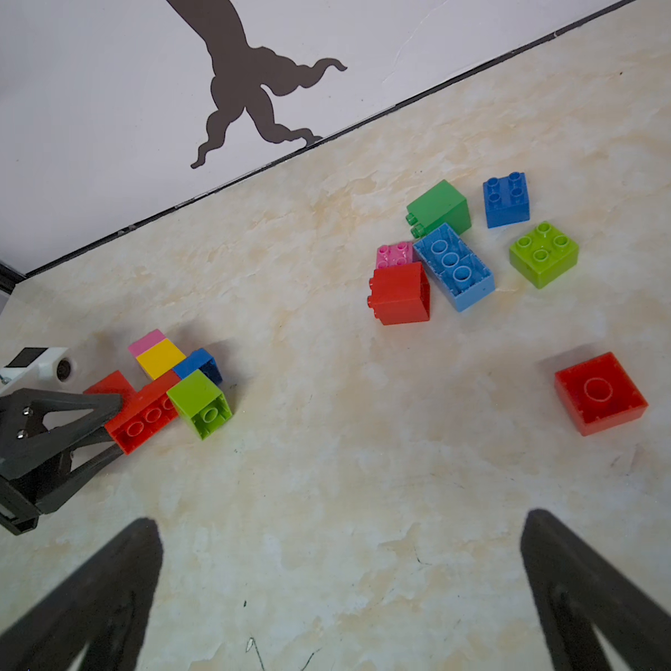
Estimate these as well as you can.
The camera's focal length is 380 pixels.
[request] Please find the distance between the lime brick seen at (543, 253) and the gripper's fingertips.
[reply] about 236mm
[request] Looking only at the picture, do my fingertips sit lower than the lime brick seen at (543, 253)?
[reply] yes
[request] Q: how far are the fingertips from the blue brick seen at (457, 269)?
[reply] about 225mm
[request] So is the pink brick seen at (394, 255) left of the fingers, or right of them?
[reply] right
